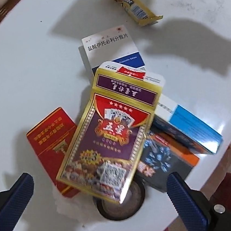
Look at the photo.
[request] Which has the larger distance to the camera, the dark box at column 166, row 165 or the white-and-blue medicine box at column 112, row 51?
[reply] the white-and-blue medicine box
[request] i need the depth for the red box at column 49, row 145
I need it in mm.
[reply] 163 millimeters
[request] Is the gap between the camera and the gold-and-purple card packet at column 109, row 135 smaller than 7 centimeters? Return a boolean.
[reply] false
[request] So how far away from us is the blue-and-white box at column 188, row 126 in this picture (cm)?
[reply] 12.4 centimeters
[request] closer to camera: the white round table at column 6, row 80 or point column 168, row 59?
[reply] point column 168, row 59
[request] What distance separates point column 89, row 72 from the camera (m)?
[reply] 0.210 meters
